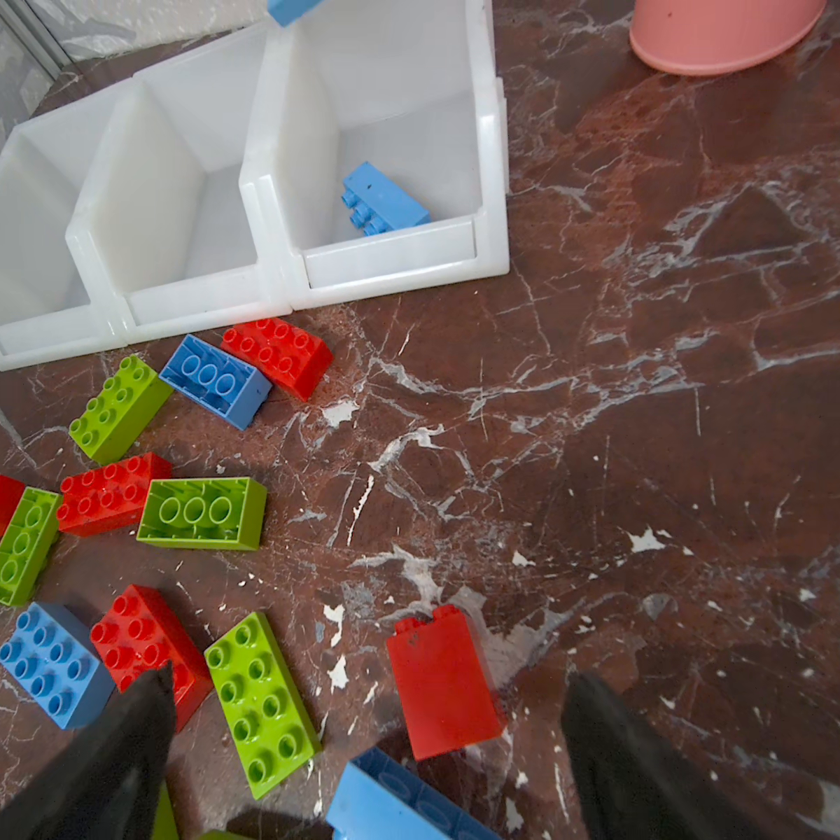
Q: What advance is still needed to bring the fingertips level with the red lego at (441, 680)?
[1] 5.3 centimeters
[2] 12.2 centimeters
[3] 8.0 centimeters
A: 1
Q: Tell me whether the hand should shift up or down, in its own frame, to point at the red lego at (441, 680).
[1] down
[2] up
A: 1
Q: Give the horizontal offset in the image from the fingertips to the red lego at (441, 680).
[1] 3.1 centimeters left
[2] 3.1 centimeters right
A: 2
